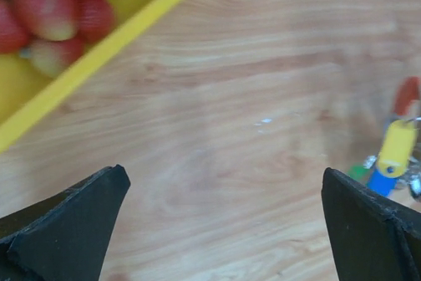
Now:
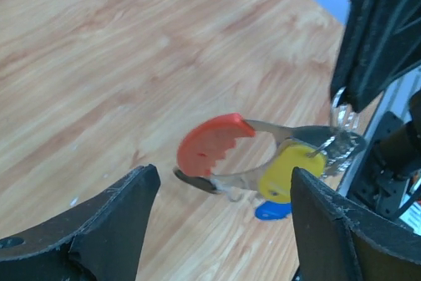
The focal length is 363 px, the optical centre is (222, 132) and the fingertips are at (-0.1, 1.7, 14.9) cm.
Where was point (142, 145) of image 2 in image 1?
[332, 107]
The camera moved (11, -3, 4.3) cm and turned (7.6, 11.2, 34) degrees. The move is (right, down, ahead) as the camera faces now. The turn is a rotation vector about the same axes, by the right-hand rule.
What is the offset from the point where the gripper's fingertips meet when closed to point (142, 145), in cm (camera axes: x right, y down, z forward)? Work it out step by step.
Match in image 1: (332, 107)
Lens distortion: small
Without the rotation = (332, 107) rotated by (-7.6, -11.2, -34) degrees = (244, 118)
Shift in x = 244 - 142 = 102 px
Pixels from centre = 244 - 222 = 22 px
Depth = (focal length * move right - pixels from centre * move ahead) / shift = (363 * 11 - 22 * 4.3) / 102 = (3993 - 94.6) / 102 = 3898.4 / 102 = 38.2 cm
Right of the camera = (x - centre x) * depth / focal length = (142 - 222) * 38.2 / 363 = -8.4 cm
Down from the camera = (y - centre y) * depth / focal length = (145 - 132) * 38.2 / 363 = 1.4 cm
Offset = (right, down, depth) - fingertips = (-8.4, 1.4, 38.2) - (-0.1, 1.7, 14.9) = (-8.3, -0.3, 23.3) cm
Between the fingers? no
